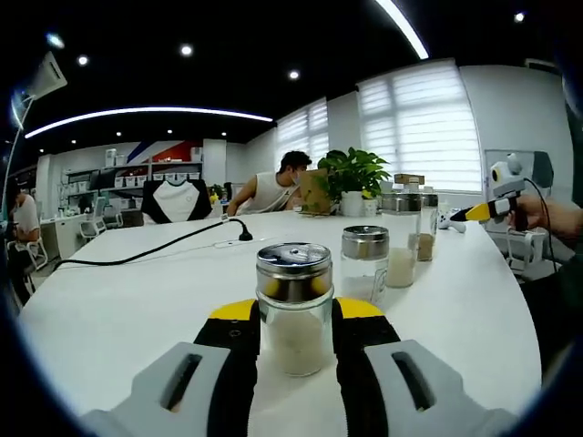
What's the as-the-crow-flies distance from the spot at pixel 383,156 to the spot at pixel 233,145 in m? Reply in plain English.
Answer:
My estimate is 4.31 metres.
Could you estimate how far the spot at pixel 419,322 is from the camera in m? Reply in plain English.
Answer:
0.14 metres or so.
Need depth of the spot at pixel 390,71 from the camera. Use m. Reply in plain English.
Answer:
The camera is 1.93 metres from the spot at pixel 390,71.
From this vantage point, how far off is the spot at pixel 377,148 in m? Reply in plain English.
Answer:
About 2.38 metres from the camera.
